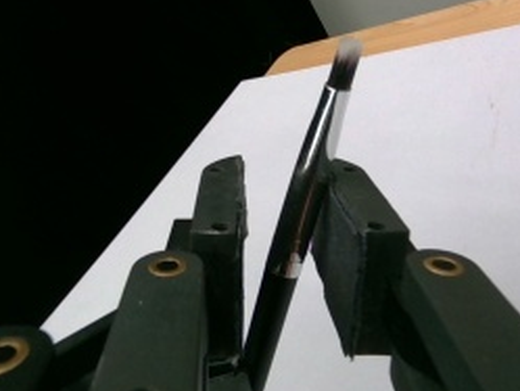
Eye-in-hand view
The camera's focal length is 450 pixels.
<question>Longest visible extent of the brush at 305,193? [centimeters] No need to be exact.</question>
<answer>Around 8 centimeters long.</answer>
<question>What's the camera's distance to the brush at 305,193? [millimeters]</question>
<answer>Depth: 81 millimeters.</answer>
